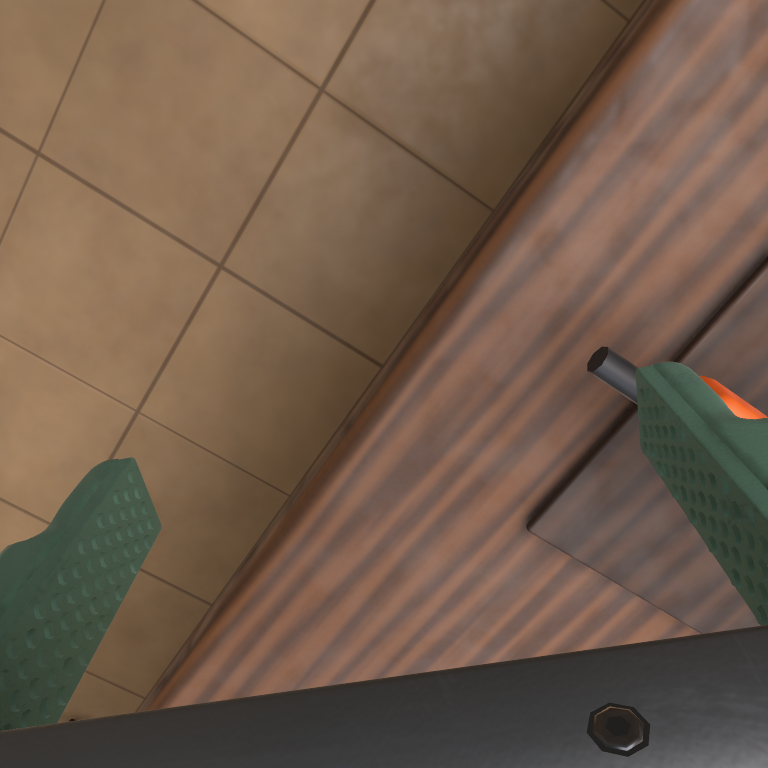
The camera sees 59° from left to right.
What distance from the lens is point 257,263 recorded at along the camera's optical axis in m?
1.116

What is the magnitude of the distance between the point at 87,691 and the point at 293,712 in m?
1.713

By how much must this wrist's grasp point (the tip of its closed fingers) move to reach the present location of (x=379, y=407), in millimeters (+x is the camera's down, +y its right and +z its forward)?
(-1, -3, 271)

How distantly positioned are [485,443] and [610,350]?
143mm

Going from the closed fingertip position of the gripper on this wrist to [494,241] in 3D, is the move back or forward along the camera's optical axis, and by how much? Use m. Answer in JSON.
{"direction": "forward", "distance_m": 0.232}

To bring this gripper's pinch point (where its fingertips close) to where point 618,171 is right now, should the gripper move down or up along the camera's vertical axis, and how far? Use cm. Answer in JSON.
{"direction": "up", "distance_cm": 12.9}

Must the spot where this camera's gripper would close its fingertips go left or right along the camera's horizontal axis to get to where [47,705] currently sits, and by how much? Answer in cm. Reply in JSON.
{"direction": "left", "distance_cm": 5.4}

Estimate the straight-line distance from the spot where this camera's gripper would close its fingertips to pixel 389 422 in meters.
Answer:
0.272

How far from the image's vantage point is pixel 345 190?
1.067 m

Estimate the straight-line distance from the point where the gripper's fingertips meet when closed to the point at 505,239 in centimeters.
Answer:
25.6

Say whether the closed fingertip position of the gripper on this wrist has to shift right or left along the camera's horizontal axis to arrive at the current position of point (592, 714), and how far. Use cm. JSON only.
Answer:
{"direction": "right", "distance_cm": 1.7}

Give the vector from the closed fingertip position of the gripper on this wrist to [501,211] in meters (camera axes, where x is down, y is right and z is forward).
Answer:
(-0.115, 0.068, 0.240)

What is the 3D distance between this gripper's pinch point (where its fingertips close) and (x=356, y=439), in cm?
28.2

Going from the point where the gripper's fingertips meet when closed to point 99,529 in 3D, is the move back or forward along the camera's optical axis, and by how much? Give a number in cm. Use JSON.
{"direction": "back", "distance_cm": 1.8}

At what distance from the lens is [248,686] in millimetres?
515

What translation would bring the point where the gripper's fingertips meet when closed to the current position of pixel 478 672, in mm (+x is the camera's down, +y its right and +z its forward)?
(11, 8, -90)

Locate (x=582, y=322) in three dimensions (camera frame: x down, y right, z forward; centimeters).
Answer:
(-3.6, 11.6, 39.5)

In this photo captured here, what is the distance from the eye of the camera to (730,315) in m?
0.380

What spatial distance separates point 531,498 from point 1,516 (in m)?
1.233

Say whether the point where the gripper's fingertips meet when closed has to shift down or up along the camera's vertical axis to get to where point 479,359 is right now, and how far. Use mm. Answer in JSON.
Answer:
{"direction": "up", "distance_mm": 30}
